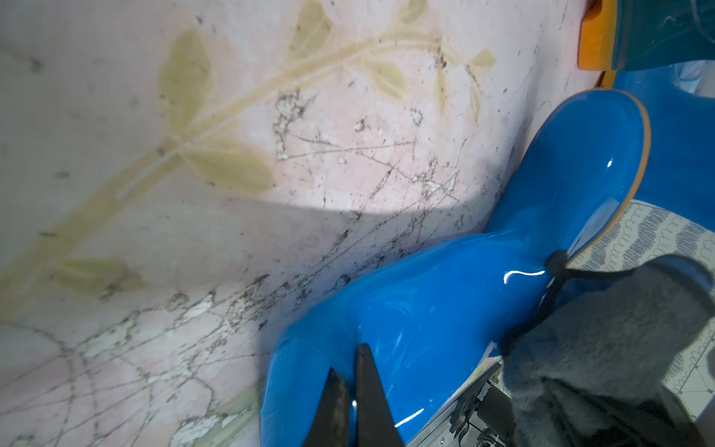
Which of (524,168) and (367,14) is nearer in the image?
(367,14)

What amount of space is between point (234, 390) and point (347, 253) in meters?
0.08

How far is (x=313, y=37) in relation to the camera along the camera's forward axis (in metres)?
0.09

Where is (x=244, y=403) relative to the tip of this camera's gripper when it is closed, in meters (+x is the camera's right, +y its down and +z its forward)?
(-0.054, 0.036, 0.029)

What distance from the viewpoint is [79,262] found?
0.07m

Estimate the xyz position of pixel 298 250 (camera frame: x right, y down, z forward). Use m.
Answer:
(-0.025, 0.014, 0.115)

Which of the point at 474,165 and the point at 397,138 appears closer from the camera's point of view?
the point at 397,138

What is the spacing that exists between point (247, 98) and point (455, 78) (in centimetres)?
12.1

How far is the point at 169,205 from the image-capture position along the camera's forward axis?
78mm

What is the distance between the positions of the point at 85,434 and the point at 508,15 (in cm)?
27.9

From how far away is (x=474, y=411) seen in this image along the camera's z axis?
18.36 inches

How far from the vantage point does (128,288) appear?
79 millimetres

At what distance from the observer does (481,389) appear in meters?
0.47

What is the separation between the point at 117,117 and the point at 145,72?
0.01 meters

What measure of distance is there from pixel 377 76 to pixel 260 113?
0.184 feet

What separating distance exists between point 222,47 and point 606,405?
0.944 ft

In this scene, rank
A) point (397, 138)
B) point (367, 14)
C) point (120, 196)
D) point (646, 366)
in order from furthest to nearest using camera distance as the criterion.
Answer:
point (646, 366)
point (397, 138)
point (367, 14)
point (120, 196)

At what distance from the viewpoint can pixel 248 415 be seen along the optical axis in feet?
0.42

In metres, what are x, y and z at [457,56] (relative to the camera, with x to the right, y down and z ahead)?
(0.060, -0.086, 0.142)

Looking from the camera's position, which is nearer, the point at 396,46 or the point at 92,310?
the point at 92,310

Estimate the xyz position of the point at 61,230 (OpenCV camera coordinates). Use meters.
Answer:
(-0.076, 0.003, 0.065)

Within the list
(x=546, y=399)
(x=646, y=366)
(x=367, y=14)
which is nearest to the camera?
(x=367, y=14)

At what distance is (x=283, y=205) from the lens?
10.3cm

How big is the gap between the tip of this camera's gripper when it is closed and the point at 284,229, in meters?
0.06

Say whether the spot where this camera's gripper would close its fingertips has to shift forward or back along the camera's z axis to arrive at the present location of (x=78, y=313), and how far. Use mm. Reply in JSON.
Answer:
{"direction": "back", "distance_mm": 22}

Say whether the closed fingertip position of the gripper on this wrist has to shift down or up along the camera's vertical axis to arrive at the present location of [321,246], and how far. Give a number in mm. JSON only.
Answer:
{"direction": "up", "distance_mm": 37}

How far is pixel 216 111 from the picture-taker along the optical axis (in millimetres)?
78
